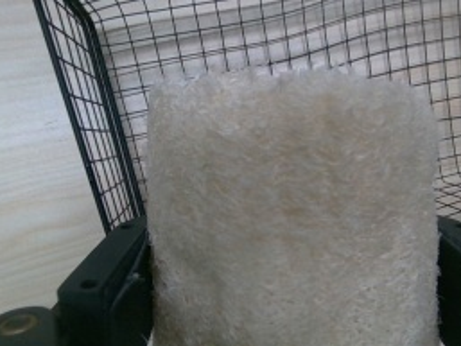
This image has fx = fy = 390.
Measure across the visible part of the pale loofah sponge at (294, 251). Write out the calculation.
True size ≈ 5.6 cm
Edge pixels: (155, 253), (437, 249)
Size in the image = √((437 - 155)² + (253 - 249)²) = 282 px
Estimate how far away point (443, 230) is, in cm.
8.8
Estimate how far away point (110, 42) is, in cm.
21.9
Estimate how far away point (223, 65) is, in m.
0.235
